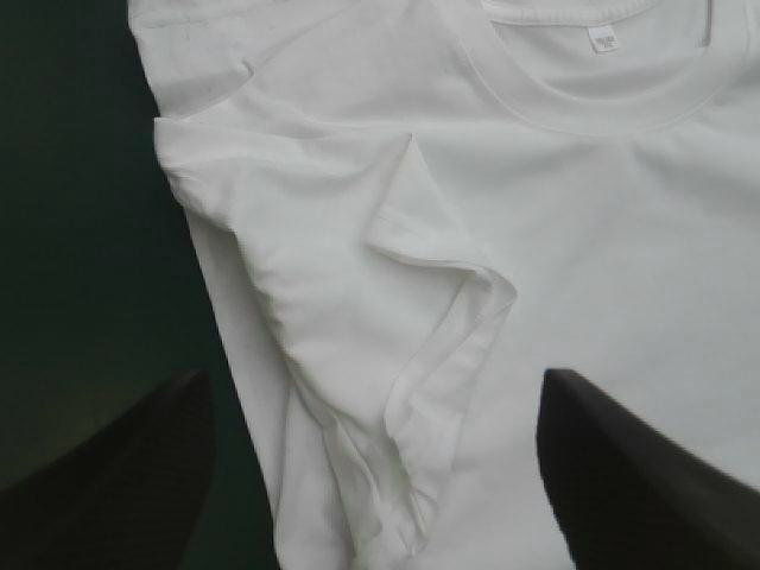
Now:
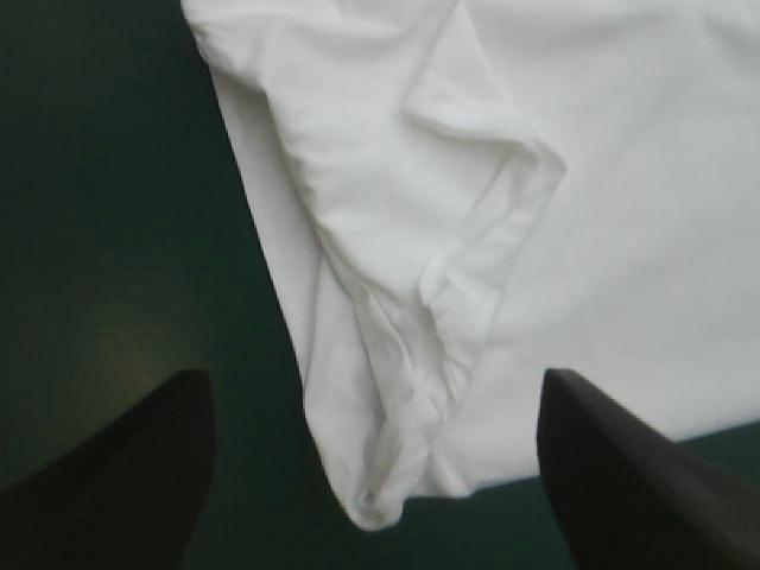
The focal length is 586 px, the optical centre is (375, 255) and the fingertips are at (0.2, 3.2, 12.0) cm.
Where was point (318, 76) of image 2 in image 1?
[285, 214]
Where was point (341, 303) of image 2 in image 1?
[310, 431]
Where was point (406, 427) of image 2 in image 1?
[374, 564]
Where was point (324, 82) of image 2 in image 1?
[290, 220]
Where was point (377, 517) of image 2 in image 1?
out of view
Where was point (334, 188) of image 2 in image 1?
[301, 320]
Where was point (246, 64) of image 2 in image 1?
[216, 208]
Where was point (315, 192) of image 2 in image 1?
[283, 326]
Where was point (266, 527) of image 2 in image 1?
out of view
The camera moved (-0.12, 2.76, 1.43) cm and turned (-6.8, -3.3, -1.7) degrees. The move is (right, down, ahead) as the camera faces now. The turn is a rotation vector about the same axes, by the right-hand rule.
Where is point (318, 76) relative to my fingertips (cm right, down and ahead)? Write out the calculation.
Same point in image 1: (285, 214)
Lens distortion: small
With the camera's turn undone = (285, 214) rotated by (6.8, 3.3, 1.7) degrees = (320, 142)
Disparity in y = 142 - 76 = 66 px
Pixels from centre = 142 - 255 = -113 px
Depth = (focal length * move down - pixels from centre * move ahead) / disparity = (586 * 2.76 - (-113) * 1.43) / 66 = (1617.36 - (-161.59)) / 66 = 1778.95 / 66 = 27.0 cm
Right of the camera = (x - centre x) * depth / focal length = (318 - 375) * 27.0 / 586 = -2.6 cm
Down from the camera = (y - centre y) * depth / focal length = (76 - 255) * 27.0 / 586 = -8.2 cm
From the fingertips = (right, down, depth) - fingertips = (-2.6, -8.2, 27.0) - (0.2, 3.2, 12.0) = (-2.8, -11.4, 15.0) cm
Is that point where the fingertips would close? no
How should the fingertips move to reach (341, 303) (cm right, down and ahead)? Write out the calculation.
Same point in image 1: (310, 431)
Lens distortion: small
With the camera's turn undone = (310, 431) rotated by (6.8, 3.3, 1.7) degrees = (341, 355)
Disparity in y = 355 - 303 = 52 px
Pixels from centre = 355 - 255 = 100 px
Depth = (focal length * move down - pixels from centre * move ahead) / disparity = (586 * 2.76 - 100 * 1.43) / 52 = (1617.36 - 143) / 52 = 1474.36 / 52 = 28.4 cm
Right of the camera = (x - centre x) * depth / focal length = (341 - 375) * 28.4 / 586 = -1.6 cm
Down from the camera = (y - centre y) * depth / focal length = (303 - 255) * 28.4 / 586 = 2.3 cm
From the fingertips = (right, down, depth) - fingertips = (-1.6, 2.3, 28.4) - (0.2, 3.2, 12.0) = (-1.8, -0.9, 16.4) cm
Is that point where the fingertips would close? no
